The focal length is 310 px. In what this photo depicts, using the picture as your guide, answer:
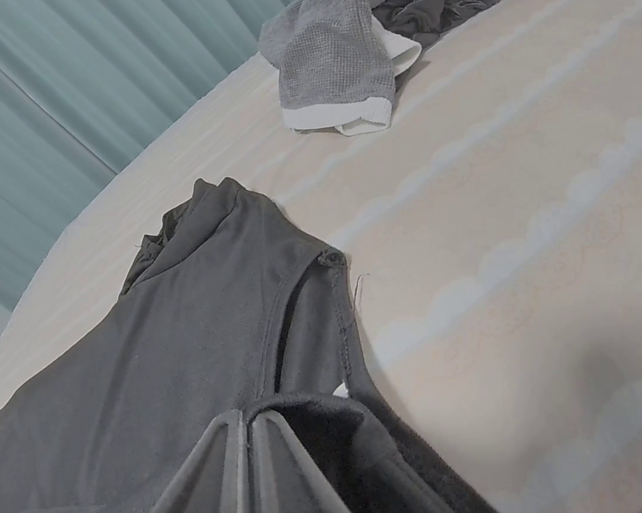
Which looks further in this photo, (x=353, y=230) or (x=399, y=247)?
(x=353, y=230)

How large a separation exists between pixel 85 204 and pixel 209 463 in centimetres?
181.8

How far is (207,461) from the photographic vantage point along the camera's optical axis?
0.195ft

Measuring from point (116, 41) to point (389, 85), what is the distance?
4.604ft

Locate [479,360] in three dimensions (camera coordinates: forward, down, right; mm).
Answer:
(113, 39, 62)

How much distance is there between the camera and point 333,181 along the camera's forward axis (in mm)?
230

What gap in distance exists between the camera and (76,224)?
99.6cm

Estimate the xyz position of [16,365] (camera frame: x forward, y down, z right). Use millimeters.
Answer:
(388, 225, -579)

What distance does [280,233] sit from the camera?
0.651 ft

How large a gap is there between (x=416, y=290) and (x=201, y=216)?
0.649ft

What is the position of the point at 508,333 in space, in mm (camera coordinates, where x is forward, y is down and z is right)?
(113, 29, 74)

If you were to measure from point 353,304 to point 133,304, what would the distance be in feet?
0.695

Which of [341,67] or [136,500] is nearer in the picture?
[136,500]

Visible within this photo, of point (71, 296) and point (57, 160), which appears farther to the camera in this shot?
point (57, 160)

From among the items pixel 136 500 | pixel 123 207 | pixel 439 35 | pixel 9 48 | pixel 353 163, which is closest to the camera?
pixel 136 500

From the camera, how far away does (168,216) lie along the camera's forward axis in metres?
0.328

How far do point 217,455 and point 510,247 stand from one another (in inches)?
5.51

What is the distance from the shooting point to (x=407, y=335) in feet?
0.438

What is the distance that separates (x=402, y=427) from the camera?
103 millimetres

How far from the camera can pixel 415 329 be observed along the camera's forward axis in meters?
0.133

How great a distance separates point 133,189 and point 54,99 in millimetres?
1023

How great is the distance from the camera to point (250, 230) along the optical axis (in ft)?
0.762

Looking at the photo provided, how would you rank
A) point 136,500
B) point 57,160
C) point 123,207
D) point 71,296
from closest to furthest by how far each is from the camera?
point 136,500 < point 71,296 < point 123,207 < point 57,160
